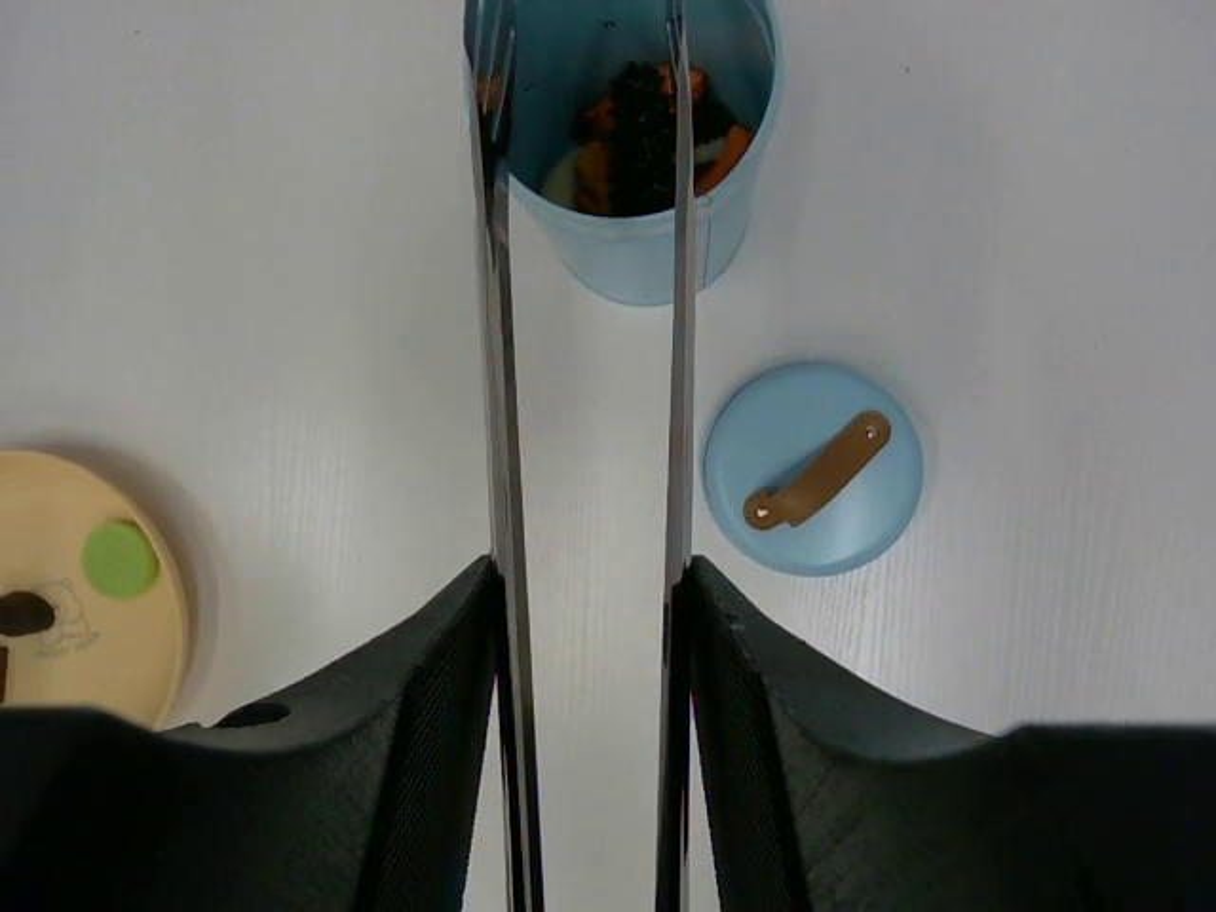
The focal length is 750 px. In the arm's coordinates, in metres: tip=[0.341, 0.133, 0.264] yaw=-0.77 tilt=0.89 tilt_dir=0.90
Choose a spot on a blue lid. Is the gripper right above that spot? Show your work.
Blue lid: at (795, 407)
Where the gripper would land: (649, 504)
Gap right in the picture ≈ 0.073 m
Gap up in the picture ≈ 0.050 m
Picture right, in the arm's axes = (cos(yaw), sin(yaw)) = (cos(-0.77), sin(-0.77)) = (0.718, -0.696)
Picture up, in the arm's axes = (-sin(yaw), cos(yaw)) = (0.696, 0.718)
Move = gap right · picture right + gap up · picture up = 0.073 · (0.718, -0.696) + 0.050 · (0.696, 0.718) = (0.087, -0.015) m
Goal = tip + move = (0.341, 0.133) + (0.087, -0.015) = (0.428, 0.118) m
Distance to move = √(0.087² + (-0.015)²) = 0.088 m
Lined up (within 0.02 m)? 0.088 ≥ 0.02, so no
